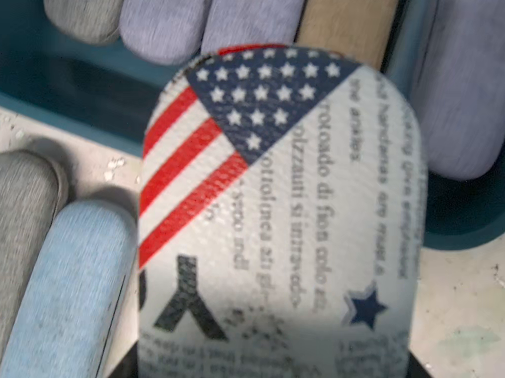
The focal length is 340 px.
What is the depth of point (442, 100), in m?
0.192
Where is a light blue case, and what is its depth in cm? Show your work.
Location: (58, 345)
Edge pixels: (19, 311), (110, 340)
Size in the image = sqrt((110 - 19)^2 + (340 - 311)^2) = 96 px
Physical size ≈ 6.4 cm
Depth = focal length * physical size / size in the image = 340 * 6.4 / 96 = 22.7 cm
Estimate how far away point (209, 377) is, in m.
0.063
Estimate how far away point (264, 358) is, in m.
0.062
